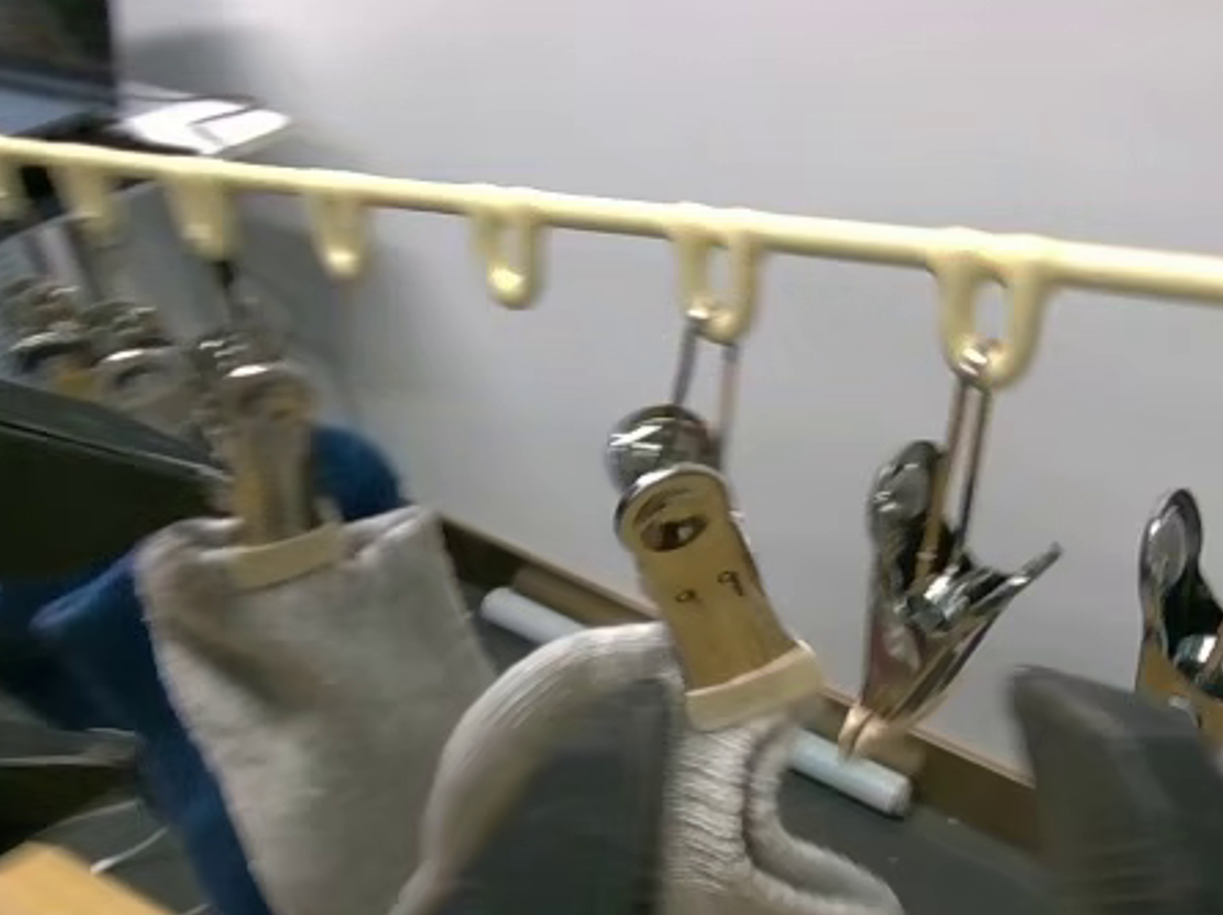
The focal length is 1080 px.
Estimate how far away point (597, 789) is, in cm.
7.9
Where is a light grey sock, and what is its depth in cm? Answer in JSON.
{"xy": [320, 685], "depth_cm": 25.0}
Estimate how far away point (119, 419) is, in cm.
15.2
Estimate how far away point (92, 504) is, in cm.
14.7
